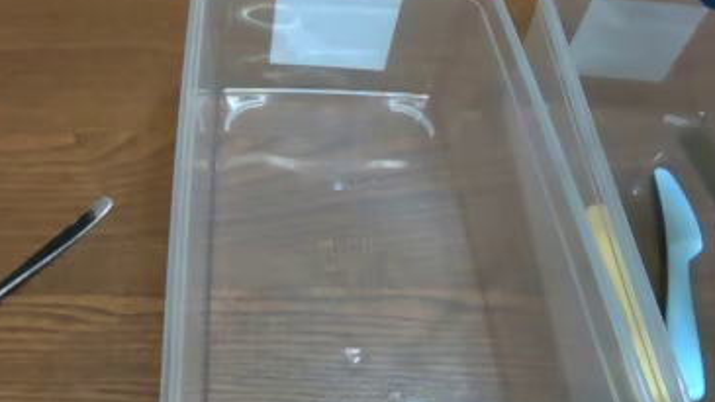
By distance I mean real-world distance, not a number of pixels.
Please compute the straight-line distance between the spot at pixel x=557, y=275 and the spot at pixel x=247, y=12. Tell me briefly.
Answer: Roughly 24.3 centimeters in a straight line.
Estimate depth: the spot at pixel x=81, y=97. Tell me briefly.
Answer: 42.7 centimeters.
does the spot at pixel x=218, y=383 exceed 20 centimeters in distance from the camera
Answer: yes
From this vantage point, how far off is the spot at pixel x=484, y=269? Answer in a sentence.
Answer: It's about 39.3 centimeters away.
Measure the straight-line distance from the spot at pixel x=218, y=383 to the spot at pixel x=81, y=97. Tell me briefly.
Answer: approx 23.1 centimeters
Tell me the distance between the camera and the spot at pixel x=557, y=275. Tell me briefly.
Answer: About 31.5 centimeters from the camera.
Would the spot at pixel x=369, y=171 be more than 25 centimeters from the camera in this shot?
Answer: yes
How far off is the spot at pixel x=388, y=395 from the spot at pixel x=484, y=269? Tell me briefly.
Answer: About 10.4 centimeters apart.
